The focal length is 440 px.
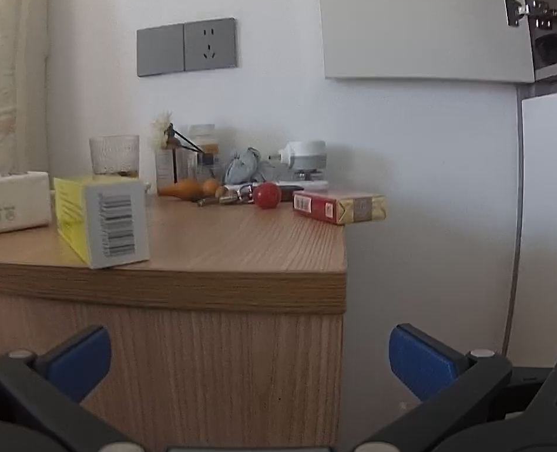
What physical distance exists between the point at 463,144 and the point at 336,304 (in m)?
0.513

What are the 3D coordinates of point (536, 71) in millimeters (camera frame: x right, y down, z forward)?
(409, -240, 570)

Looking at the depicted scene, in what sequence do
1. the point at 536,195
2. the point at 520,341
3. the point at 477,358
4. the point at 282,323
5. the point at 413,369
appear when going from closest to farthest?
1. the point at 477,358
2. the point at 413,369
3. the point at 282,323
4. the point at 536,195
5. the point at 520,341

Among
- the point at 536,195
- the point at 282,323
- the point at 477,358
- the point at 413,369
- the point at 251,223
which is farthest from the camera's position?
the point at 536,195

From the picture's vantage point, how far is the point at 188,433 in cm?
27.2

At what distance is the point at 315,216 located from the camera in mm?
383

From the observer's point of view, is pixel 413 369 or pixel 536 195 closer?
pixel 413 369

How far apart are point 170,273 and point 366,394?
0.612m

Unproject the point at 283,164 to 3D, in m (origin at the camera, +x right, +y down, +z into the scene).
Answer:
(0.007, -0.088, 0.620)

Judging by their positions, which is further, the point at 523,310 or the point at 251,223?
the point at 523,310

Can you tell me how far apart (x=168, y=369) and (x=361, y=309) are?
494mm

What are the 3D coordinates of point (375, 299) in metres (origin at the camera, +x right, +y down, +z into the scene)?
(0.160, 0.120, 0.704)

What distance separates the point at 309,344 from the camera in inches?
9.66

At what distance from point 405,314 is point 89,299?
56.9 cm

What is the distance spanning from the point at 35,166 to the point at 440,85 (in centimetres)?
67.5

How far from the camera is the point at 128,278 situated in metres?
0.246

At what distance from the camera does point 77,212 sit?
25.4 centimetres

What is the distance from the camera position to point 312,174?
0.620 m

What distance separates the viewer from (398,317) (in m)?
0.707

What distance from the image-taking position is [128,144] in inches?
23.11

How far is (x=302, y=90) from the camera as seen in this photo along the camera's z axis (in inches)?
25.73

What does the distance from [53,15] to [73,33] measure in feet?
0.217

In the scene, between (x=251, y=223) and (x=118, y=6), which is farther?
(x=118, y=6)
